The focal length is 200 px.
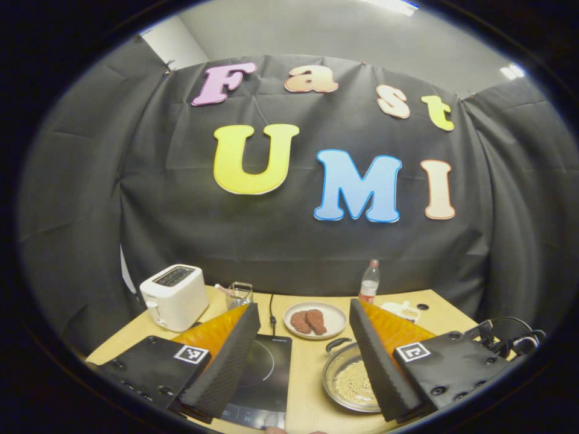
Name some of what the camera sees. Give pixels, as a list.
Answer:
- cooktop [260,377]
- pot [350,380]

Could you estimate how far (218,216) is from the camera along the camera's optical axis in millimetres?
736

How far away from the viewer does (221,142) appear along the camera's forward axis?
27.44 inches

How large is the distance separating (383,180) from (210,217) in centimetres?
69.8

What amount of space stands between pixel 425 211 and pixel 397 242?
0.637 ft

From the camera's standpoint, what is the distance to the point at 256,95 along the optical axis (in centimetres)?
68.2

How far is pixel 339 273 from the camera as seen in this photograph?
0.724 metres

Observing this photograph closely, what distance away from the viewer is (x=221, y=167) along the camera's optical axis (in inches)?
27.96

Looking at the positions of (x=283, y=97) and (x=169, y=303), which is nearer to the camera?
(x=169, y=303)

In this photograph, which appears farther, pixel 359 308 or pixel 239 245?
pixel 239 245

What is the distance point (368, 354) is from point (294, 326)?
0.532m

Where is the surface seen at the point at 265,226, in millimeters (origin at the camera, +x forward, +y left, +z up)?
(726, 93, -43)

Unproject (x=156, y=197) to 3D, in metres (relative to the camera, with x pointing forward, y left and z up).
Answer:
(0.751, 0.631, 0.106)

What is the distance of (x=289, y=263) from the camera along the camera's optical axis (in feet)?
2.416

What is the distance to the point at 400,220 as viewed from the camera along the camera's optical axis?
0.668m

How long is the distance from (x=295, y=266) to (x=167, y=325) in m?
0.531

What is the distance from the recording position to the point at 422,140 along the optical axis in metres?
0.635

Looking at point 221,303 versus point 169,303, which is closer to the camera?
point 169,303
